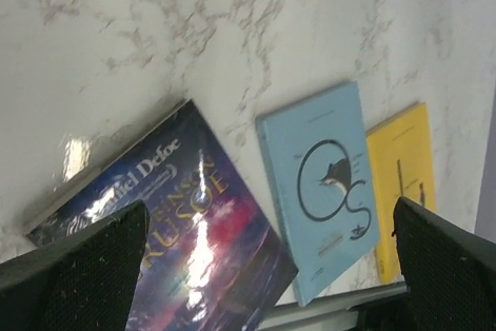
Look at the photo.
How far is the yellow book @ column 399, row 142 beyond where the jaws currently end, along the gripper axis in millimeters?

279 millimetres

find the forward offset of the pale blue book @ column 313, row 141 from the fingertips along the tool axis
Measure in millimeters.

206 millimetres

How far should the hand move laterally to line up with the yellow book @ column 399, row 142 in millimeters?

170 millimetres right

